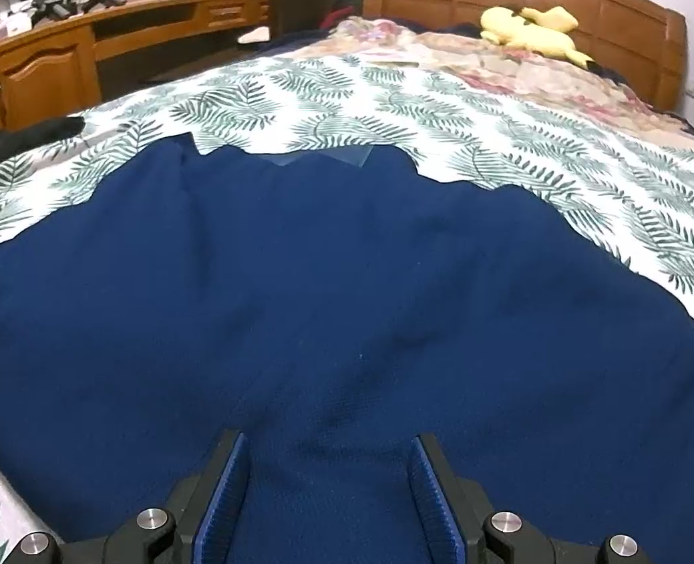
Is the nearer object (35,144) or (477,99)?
(35,144)

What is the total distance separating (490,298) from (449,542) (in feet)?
0.45

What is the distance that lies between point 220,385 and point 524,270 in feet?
0.53

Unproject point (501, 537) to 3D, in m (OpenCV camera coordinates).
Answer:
(0.033, 0.051, 0.068)

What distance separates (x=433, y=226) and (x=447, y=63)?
1.15 metres

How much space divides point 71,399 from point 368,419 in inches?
4.91

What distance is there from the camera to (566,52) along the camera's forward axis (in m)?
1.24

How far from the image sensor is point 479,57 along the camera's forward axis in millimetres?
1258

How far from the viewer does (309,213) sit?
0.25 metres

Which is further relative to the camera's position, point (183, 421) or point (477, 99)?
point (477, 99)

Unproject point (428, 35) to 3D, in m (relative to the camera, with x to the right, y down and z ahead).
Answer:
(0.318, -0.959, 1.365)

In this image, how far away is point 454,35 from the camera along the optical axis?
135.1 centimetres

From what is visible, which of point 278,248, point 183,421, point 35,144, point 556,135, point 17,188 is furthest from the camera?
point 556,135

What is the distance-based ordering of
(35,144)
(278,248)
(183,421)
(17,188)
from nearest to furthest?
(183,421) < (278,248) < (17,188) < (35,144)

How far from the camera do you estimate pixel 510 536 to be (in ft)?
0.22

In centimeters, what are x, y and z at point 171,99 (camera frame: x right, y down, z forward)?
(-30.5, -33.6, 63.9)

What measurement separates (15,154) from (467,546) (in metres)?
0.60

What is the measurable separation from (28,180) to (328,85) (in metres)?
0.51

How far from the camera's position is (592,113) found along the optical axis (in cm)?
83.5

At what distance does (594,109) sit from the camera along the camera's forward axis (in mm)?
901

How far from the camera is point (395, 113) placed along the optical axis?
567mm

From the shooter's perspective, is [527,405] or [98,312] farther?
[98,312]

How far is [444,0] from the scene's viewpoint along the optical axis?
1.48m
